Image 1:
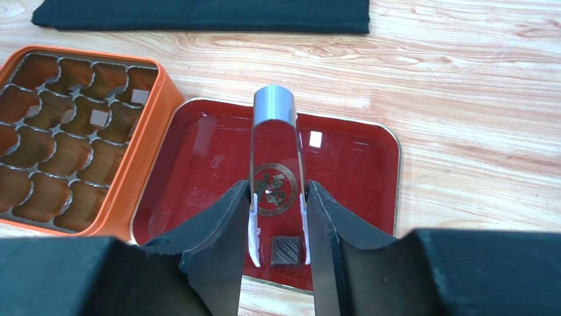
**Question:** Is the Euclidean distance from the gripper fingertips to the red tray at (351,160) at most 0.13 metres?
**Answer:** no

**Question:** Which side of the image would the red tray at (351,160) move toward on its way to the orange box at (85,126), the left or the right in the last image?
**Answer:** left

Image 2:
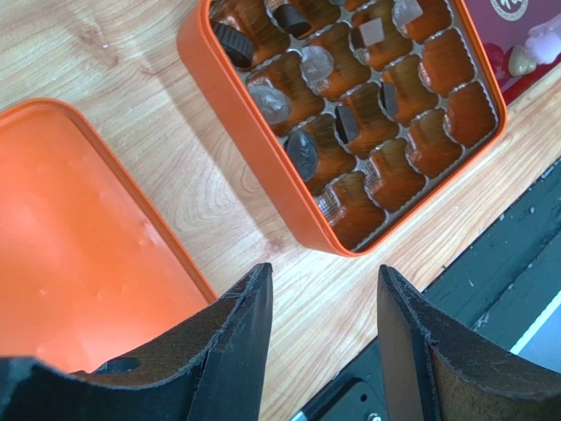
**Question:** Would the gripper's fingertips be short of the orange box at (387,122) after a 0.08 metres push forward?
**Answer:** yes

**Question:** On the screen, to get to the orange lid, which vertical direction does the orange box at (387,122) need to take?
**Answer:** down

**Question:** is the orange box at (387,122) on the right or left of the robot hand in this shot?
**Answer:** right

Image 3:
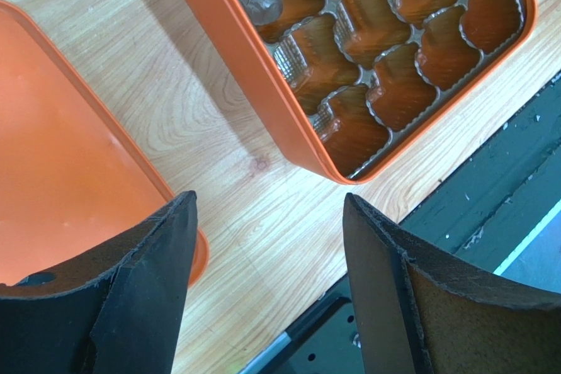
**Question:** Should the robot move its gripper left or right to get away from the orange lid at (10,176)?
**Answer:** right

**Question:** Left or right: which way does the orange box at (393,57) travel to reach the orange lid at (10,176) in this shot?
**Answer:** left

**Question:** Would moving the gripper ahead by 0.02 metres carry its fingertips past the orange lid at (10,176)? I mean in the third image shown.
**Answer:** no

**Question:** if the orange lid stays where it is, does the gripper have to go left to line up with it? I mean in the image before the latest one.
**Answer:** yes

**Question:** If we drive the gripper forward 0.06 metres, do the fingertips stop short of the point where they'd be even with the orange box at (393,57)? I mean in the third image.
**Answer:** yes

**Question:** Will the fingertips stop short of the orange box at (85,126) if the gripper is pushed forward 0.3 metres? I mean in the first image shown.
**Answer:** no

